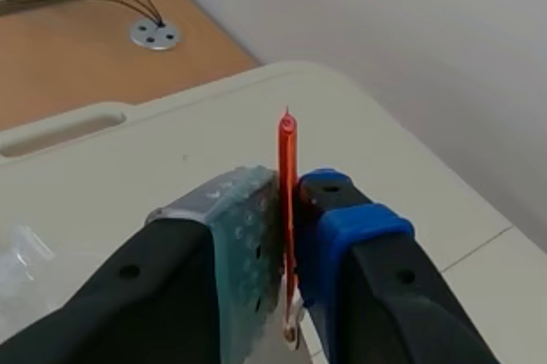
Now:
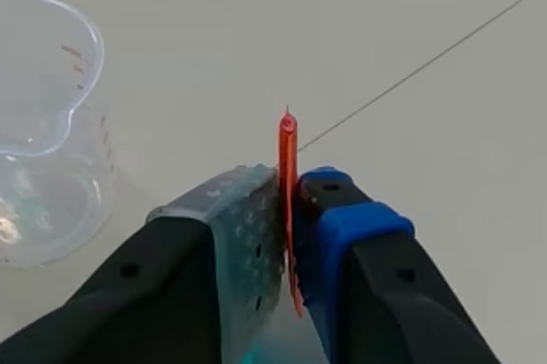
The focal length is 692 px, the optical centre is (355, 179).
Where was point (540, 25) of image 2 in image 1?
[482, 278]
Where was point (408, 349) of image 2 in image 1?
on the gripper
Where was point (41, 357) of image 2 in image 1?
on the gripper
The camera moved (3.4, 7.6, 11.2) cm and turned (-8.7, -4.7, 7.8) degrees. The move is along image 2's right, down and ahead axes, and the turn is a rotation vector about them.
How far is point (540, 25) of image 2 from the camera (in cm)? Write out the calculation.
Same point in image 1: (482, 278)
Lens distortion: small
Without the rotation = (482, 278) rotated by (8.7, 4.7, -7.8) degrees = (546, 151)
Shift in y = 151 - 25 = 126 px
Pixels from centre = 151 - 179 = -28 px
Depth = (focal length * move down - pixels from centre * move ahead) / shift = (692 * 7.6 - (-28) * 11.2) / 126 = (5259.2 - (-313.6)) / 126 = 5572.8 / 126 = 44.2 cm
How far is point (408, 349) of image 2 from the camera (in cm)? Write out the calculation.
Same point in image 1: it moves with the camera, so can't triangulate
Depth by eye ~ 7.5 cm
